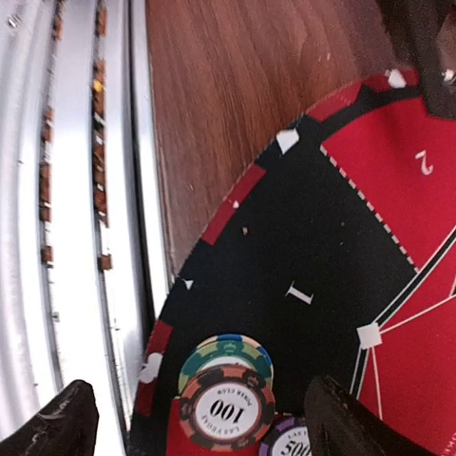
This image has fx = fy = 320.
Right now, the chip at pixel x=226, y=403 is 3.1 cm from the gripper tips.
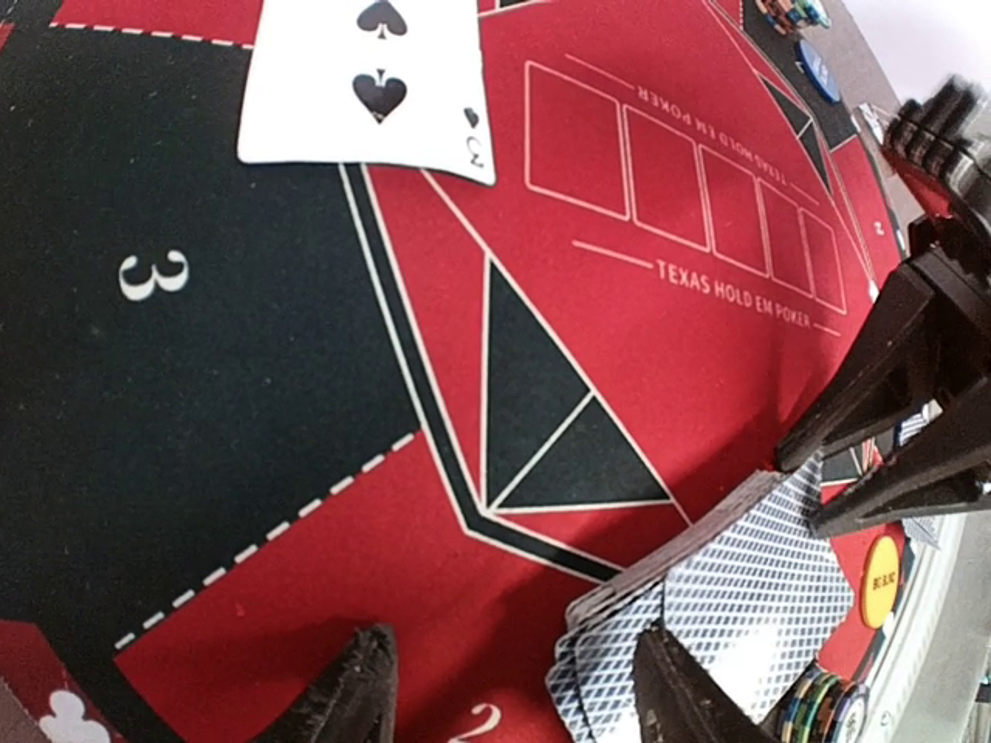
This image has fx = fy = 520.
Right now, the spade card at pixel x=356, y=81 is 12.6 cm from the gripper tips.
